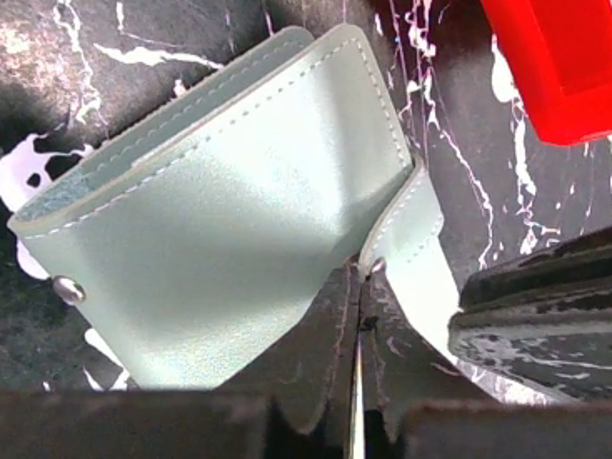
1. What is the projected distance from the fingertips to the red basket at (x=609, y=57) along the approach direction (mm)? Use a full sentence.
Along the gripper's pointing direction, the red basket at (x=609, y=57) lies ahead of the fingertips by 41 millimeters.
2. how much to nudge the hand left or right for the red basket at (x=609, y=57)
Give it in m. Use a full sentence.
With respect to the gripper tips, the lateral displacement of the red basket at (x=609, y=57) is 0.058 meters to the right.
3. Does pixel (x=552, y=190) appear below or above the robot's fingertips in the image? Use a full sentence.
In the image, pixel (x=552, y=190) is above the robot's fingertips.
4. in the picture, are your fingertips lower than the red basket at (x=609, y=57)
Yes.
